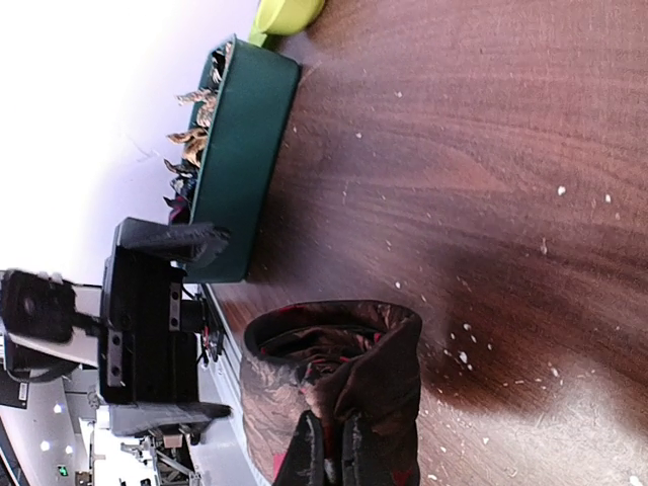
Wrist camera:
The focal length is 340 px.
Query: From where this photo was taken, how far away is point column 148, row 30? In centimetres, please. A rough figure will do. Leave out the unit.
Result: 56
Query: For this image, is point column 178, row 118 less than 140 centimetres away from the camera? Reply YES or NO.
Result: YES.
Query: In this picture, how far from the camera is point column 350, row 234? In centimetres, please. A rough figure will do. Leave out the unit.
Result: 25
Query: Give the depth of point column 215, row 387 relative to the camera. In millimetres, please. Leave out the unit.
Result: 538
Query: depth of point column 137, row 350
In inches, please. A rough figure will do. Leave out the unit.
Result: 8
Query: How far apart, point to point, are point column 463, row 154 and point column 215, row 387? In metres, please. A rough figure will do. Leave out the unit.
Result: 0.55
